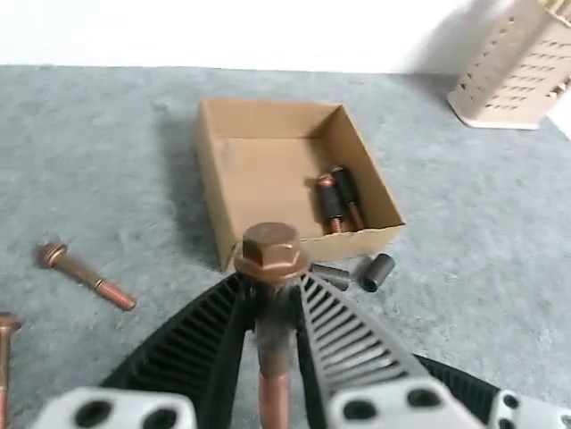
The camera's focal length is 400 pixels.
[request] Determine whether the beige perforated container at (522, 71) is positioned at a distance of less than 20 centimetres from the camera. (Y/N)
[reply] N
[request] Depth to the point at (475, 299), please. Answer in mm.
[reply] around 379 millimetres
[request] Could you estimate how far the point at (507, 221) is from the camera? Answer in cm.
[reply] around 45.9 centimetres
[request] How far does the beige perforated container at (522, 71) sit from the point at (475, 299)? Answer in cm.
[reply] around 29.6 centimetres
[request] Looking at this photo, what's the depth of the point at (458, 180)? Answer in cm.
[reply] around 47.9 centimetres
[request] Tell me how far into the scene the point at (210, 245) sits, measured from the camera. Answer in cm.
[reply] around 33.8 centimetres
